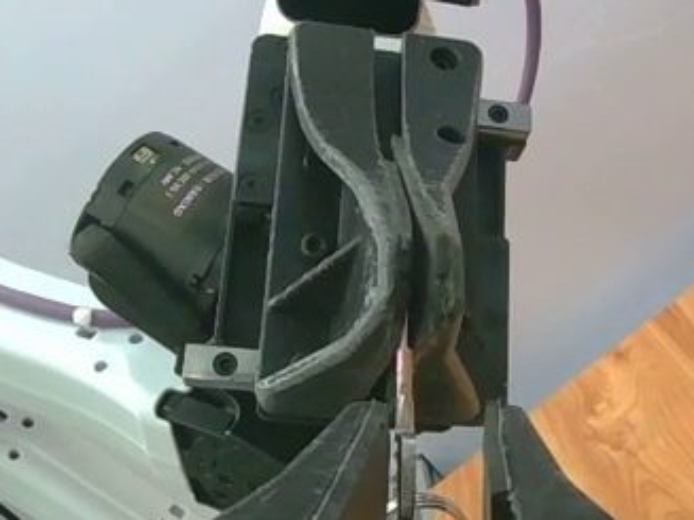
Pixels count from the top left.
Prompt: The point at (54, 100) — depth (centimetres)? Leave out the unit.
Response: 74.9

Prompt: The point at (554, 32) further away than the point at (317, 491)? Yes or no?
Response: yes

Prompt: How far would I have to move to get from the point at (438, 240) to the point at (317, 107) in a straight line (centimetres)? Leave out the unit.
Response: 7.9

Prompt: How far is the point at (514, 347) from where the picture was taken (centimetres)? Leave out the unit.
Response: 81.0

